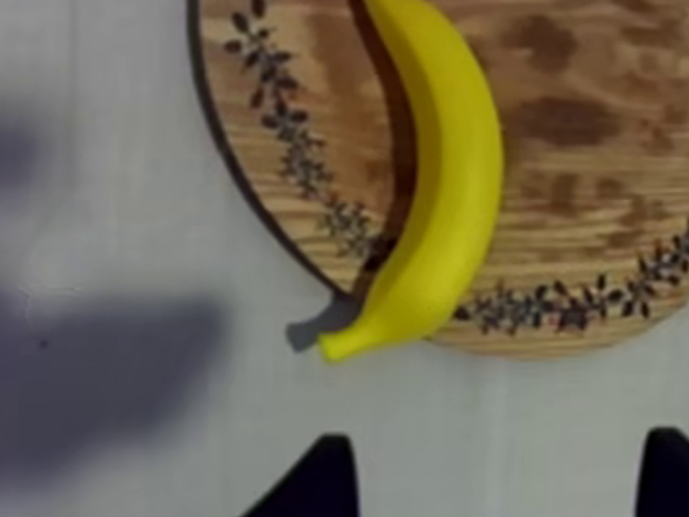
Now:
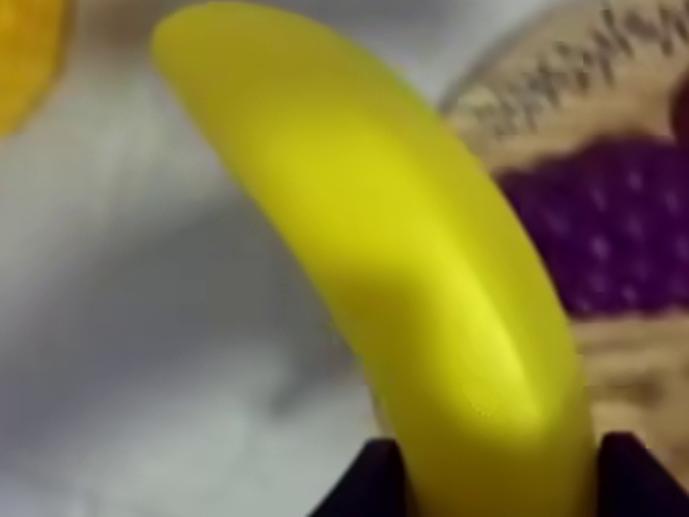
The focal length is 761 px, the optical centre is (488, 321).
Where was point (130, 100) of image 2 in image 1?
out of view
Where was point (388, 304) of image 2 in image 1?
moved
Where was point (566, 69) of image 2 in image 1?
out of view
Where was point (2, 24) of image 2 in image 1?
out of view
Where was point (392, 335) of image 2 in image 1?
moved
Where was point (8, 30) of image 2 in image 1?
out of view
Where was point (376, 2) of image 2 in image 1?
out of view
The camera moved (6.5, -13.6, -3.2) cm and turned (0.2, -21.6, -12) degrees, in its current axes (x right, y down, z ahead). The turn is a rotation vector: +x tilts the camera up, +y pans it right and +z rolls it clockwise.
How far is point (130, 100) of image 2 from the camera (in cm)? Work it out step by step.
In image 1: out of view, so can't triangulate
Estimated depth ≈ 30.5 cm
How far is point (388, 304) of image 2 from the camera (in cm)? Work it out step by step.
In image 1: it moved, so can't triangulate
Estimated depth ≈ 10.8 cm
